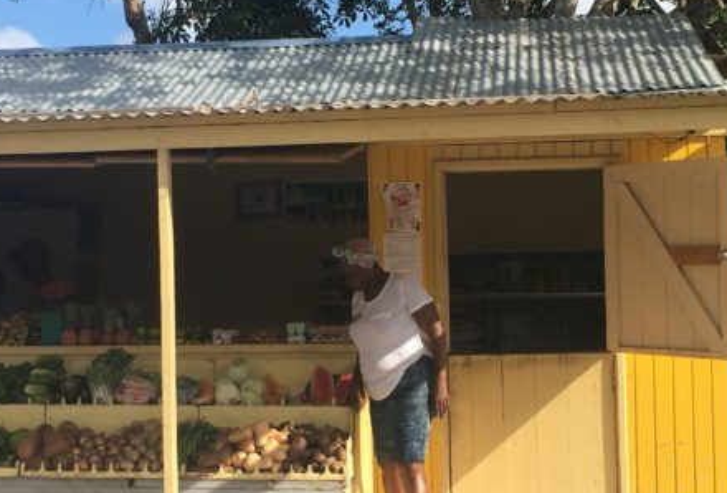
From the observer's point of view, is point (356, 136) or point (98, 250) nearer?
point (356, 136)

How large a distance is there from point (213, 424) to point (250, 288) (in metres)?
3.94

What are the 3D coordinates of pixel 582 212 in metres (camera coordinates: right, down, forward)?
(1.73, -0.27, 10.64)

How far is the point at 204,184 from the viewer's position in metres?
11.2

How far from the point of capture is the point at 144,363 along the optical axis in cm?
816

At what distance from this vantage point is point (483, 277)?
10.0 m

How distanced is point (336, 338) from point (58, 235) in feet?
12.0

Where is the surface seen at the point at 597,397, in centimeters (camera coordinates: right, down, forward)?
(140, 90, 817)

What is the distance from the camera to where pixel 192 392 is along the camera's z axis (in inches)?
307

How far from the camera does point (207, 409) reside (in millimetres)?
7634

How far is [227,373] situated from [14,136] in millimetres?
2224

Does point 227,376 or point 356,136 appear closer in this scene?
point 356,136

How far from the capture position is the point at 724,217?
266 inches

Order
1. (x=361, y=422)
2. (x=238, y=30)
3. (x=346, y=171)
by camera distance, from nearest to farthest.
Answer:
(x=361, y=422) → (x=346, y=171) → (x=238, y=30)

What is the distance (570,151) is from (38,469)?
142 inches

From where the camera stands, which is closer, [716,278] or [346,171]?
[716,278]

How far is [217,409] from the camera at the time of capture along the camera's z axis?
25.0ft

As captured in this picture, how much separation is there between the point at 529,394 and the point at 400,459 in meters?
1.33

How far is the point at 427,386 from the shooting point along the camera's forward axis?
712cm

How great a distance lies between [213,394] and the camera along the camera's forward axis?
778cm

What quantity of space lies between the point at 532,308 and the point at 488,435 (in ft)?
6.24

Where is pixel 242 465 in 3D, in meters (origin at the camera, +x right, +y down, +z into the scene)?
(-0.66, 1.19, 7.29)

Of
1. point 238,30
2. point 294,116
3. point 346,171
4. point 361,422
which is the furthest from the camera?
point 238,30
